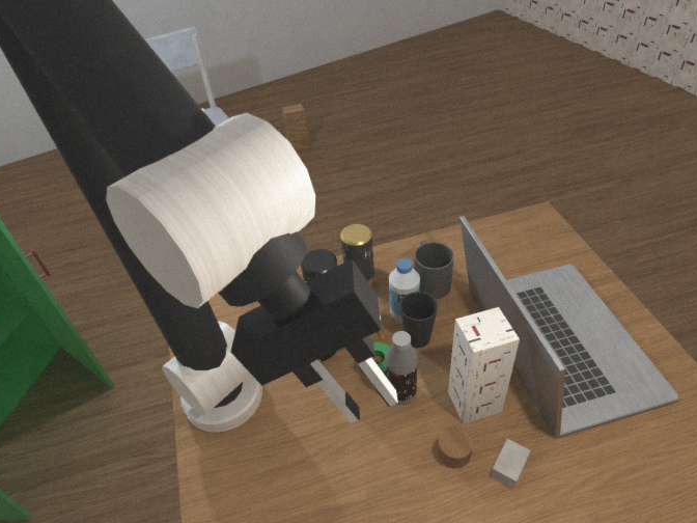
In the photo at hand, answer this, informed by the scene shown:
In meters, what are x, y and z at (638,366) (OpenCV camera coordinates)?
(0.525, 0.191, 0.976)

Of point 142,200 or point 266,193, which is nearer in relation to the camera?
point 142,200

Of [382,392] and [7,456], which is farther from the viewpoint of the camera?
[7,456]

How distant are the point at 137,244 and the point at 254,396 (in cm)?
59.7

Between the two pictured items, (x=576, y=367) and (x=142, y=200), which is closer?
(x=142, y=200)

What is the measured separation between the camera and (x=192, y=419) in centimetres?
94.9

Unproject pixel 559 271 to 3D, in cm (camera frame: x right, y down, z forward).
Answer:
(45.2, 2.1, 115.5)

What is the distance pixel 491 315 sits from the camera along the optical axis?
83.3 centimetres

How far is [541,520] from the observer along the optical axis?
2.674ft

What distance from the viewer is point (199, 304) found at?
409 millimetres

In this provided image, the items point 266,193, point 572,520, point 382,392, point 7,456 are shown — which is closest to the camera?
point 266,193

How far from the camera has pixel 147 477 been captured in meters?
1.834

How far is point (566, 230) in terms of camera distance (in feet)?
4.133

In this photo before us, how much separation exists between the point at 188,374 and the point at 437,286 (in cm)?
51.8

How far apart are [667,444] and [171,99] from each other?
2.987 feet

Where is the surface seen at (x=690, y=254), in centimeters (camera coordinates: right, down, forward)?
(150.5, -3.0, 237.3)

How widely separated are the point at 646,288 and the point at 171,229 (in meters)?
2.336

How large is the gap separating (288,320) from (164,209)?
15.4cm

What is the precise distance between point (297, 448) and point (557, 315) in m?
0.564

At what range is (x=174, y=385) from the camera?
93.8 centimetres

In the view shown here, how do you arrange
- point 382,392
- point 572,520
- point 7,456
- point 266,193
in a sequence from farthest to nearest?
point 7,456 → point 572,520 → point 382,392 → point 266,193

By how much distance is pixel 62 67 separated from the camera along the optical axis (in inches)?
16.91

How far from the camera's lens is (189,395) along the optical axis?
0.901 metres
